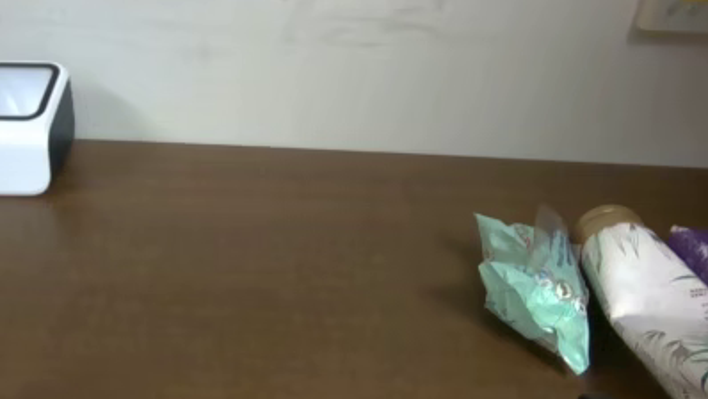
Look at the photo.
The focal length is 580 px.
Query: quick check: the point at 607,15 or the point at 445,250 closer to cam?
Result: The point at 445,250
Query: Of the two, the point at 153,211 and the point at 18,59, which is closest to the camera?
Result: The point at 153,211
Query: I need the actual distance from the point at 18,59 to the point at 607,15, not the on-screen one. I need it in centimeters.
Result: 58.8 cm
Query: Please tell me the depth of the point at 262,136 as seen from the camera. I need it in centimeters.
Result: 62.0 cm
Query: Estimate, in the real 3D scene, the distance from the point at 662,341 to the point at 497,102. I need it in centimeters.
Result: 33.2 cm
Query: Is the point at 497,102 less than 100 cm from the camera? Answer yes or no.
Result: Yes
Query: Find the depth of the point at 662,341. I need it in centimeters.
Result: 35.2 cm
